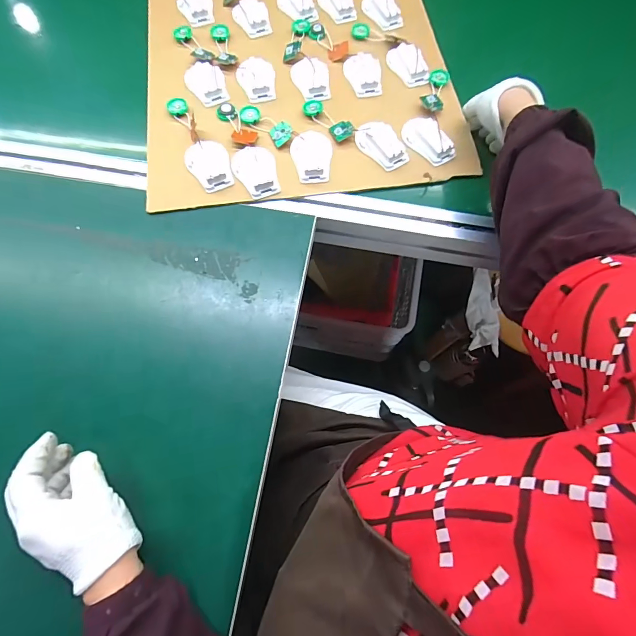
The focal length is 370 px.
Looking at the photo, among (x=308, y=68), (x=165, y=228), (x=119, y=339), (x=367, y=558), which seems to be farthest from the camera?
(x=308, y=68)

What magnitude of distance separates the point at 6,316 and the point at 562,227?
0.55 metres

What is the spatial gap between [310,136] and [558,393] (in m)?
0.41

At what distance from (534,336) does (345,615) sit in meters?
0.24

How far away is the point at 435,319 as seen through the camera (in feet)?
3.15

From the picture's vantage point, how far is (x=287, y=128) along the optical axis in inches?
19.25

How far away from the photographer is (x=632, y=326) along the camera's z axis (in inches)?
8.53

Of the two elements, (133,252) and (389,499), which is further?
(133,252)

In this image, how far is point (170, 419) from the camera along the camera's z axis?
0.38 m

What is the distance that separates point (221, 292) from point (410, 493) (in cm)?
29.2

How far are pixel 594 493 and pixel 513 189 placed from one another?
1.011 ft

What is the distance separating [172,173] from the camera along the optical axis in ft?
1.53

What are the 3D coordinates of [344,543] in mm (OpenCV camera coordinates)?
(16, 141, 230)

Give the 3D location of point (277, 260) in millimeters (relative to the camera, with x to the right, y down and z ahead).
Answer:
(-48, -68, 437)

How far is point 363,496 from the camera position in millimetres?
249

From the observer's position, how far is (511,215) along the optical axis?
36.5cm

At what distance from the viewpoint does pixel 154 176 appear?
46.6cm

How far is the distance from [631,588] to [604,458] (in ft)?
0.17

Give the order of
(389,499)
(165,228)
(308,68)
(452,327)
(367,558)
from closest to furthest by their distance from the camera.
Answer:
(367,558), (389,499), (165,228), (308,68), (452,327)

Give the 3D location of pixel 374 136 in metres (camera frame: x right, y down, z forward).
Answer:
(0.074, -0.239, 0.482)

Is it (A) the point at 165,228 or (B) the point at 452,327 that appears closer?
(A) the point at 165,228

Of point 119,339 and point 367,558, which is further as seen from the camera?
point 119,339

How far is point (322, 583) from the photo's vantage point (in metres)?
0.23
